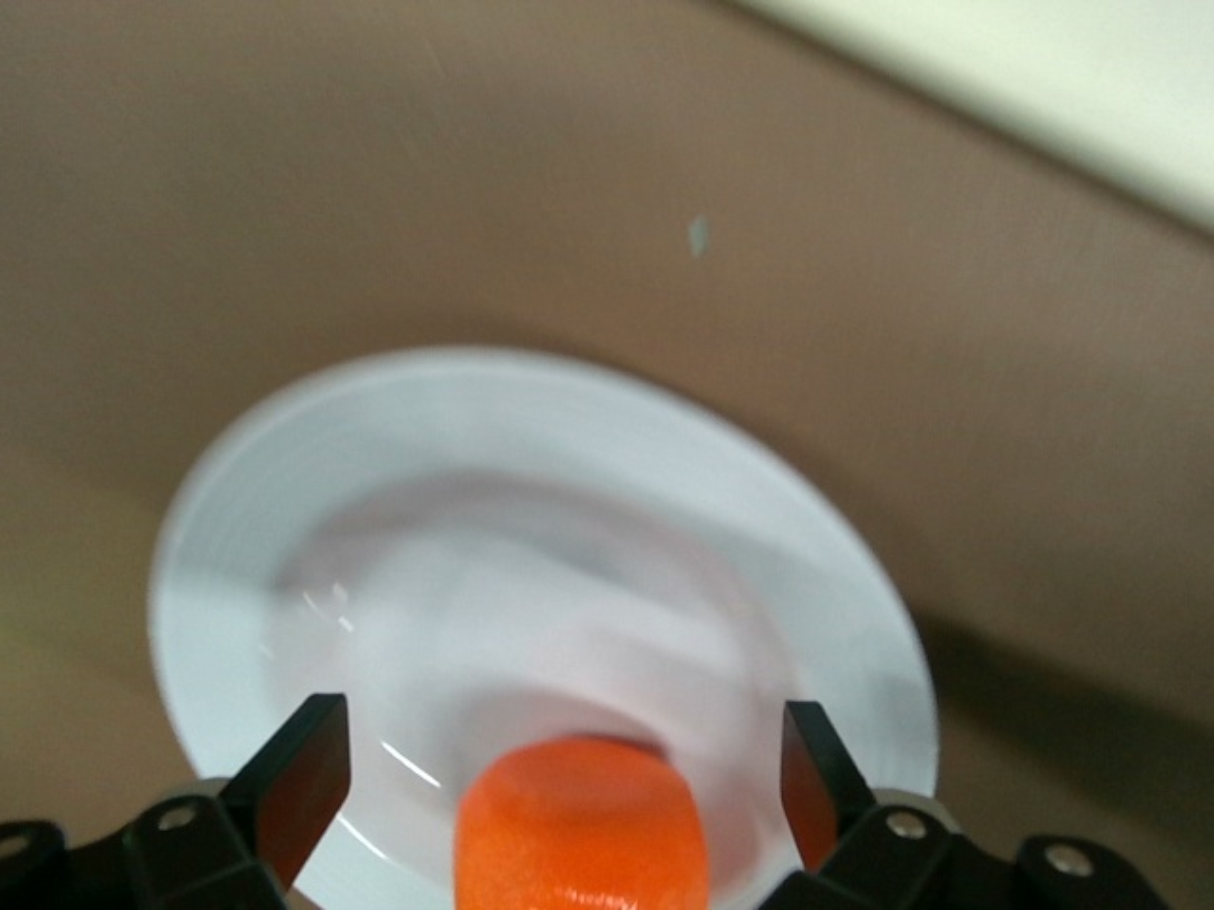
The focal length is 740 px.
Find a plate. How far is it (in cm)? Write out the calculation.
Position in the image: (513, 548)
Endpoints: (150, 629), (913, 629)
Size in pixels = 913 - 150 = 763 px
Physical size ~ 21.0 cm
Depth = focal length * physical size / size in pixels = 740 * 21.0 / 763 = 20.4 cm
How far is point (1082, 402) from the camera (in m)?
0.171
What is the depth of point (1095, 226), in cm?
15.8
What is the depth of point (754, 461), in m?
0.164
